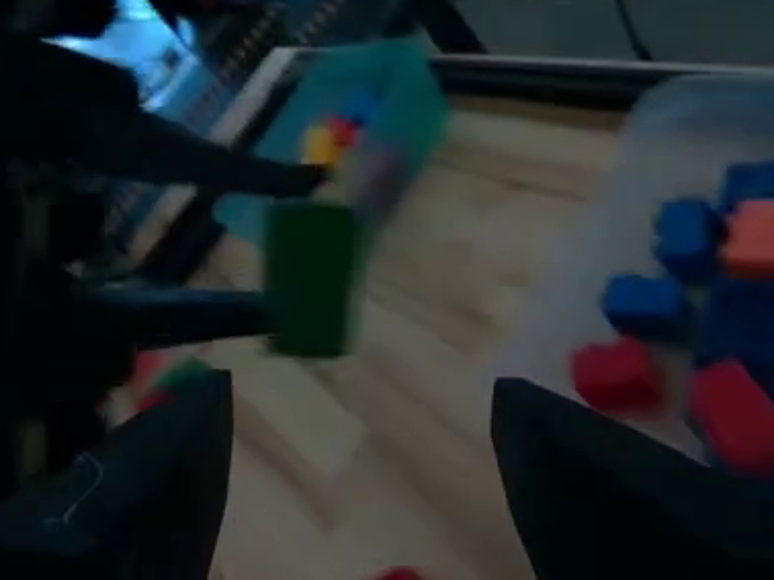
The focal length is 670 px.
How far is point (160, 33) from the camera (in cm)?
373.8
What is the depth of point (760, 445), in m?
0.228
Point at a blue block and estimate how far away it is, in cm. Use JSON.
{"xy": [643, 302], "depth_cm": 30.4}
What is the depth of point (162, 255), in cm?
68.2
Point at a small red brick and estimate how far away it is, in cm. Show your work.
Position in the image: (613, 369)
Opposite edges: (576, 387), (656, 371)
Size in pixels = √((656 - 576)² + (387 - 371)²) = 82 px
Real size ≈ 3.5 cm
Distance from the camera = focal length · real size / size in pixels = 670 · 3.5 / 82 = 28.6 cm
